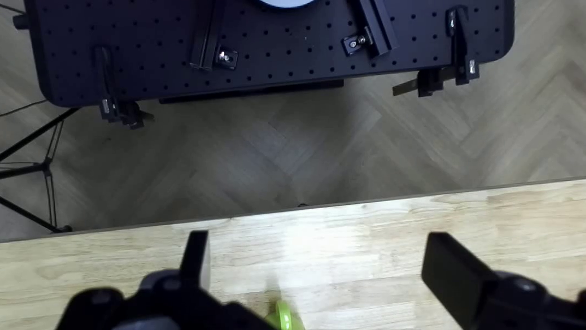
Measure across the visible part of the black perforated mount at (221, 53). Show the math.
Actual size: about 70.1 cm
Opposite edges: (34, 53), (505, 53)
Apparent size = 505 - 34 = 471 px
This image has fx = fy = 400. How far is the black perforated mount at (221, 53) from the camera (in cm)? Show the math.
Distance = focal length * actual size / apparent size = 400 * 70.1 / 471 = 59.5 cm
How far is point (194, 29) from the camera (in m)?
0.59
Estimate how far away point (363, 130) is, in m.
1.35
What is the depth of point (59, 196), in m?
1.36
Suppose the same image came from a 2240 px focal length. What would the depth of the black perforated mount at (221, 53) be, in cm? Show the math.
Distance = focal length * actual size / apparent size = 2240 * 70.1 / 471 = 333.4 cm
